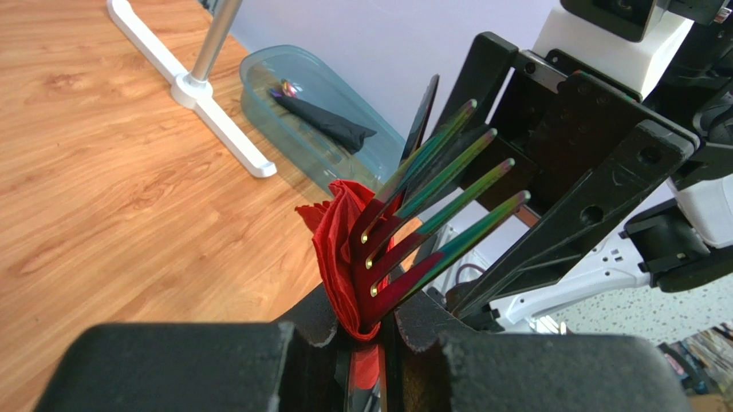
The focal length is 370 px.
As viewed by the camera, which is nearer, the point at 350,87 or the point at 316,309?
the point at 316,309

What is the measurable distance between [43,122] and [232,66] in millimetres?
346

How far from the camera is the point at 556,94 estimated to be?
18.0 centimetres

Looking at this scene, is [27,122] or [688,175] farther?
[27,122]

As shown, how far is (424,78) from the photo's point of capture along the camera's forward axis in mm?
731

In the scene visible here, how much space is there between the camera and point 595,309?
94.66 inches

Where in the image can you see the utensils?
(441, 219)

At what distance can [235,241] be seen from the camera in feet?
1.673

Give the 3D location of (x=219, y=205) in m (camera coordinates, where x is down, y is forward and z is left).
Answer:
(-0.006, 0.524, 0.216)

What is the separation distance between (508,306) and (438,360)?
554 mm

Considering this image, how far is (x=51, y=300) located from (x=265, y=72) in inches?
19.98

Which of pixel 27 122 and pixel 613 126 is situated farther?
pixel 27 122

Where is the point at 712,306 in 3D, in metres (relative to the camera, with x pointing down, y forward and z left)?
(0.569, 2.147, -1.989)

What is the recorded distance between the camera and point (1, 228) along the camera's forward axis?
1.175ft

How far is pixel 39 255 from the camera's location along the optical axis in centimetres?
36.5

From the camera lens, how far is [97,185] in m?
0.435

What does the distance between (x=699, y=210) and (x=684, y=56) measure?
0.722 ft

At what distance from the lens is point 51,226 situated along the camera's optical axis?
384 millimetres
